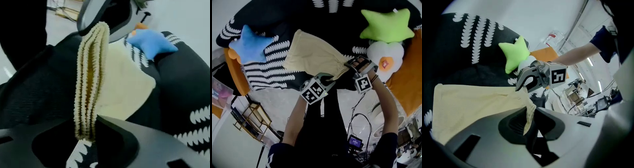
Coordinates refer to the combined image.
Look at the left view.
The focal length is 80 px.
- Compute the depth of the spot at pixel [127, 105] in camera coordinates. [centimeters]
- About 20.9 cm
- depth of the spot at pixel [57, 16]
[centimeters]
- About 116.2 cm
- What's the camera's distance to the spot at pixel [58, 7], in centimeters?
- About 112.2 cm
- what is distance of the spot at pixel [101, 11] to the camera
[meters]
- About 0.075 m
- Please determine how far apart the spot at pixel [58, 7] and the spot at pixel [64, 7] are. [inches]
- About 6.2 in
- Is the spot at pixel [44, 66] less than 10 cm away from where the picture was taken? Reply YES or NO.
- NO
